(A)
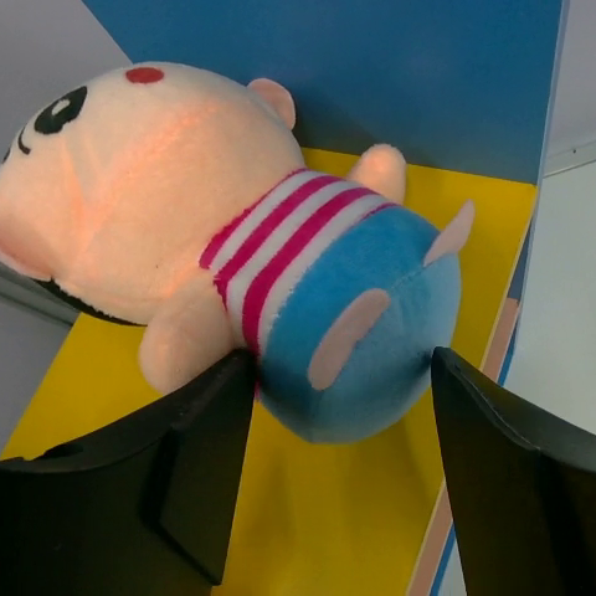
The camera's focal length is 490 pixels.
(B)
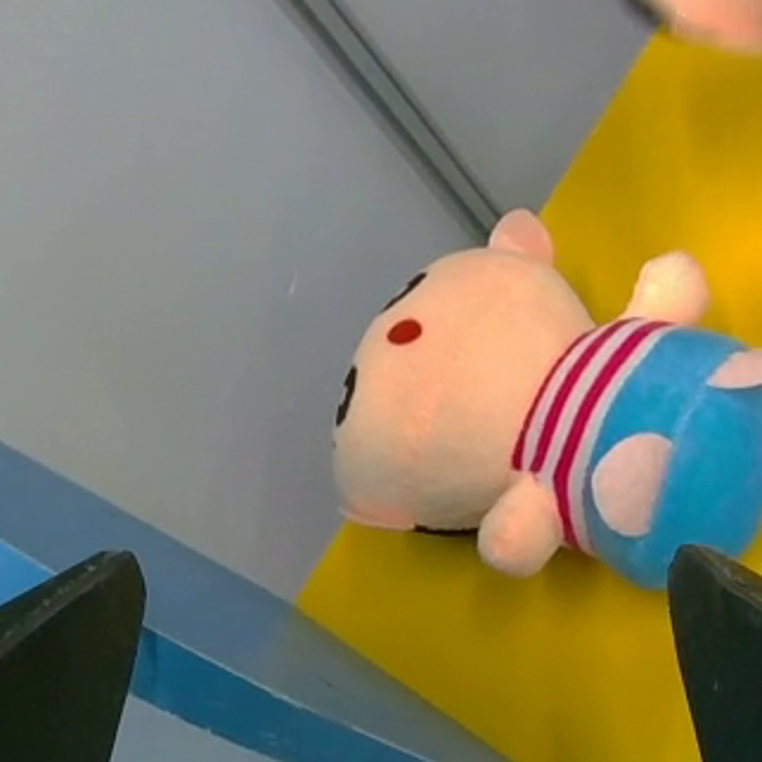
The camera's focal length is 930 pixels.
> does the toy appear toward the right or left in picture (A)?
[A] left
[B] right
A
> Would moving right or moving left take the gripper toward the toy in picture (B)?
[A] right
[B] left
A
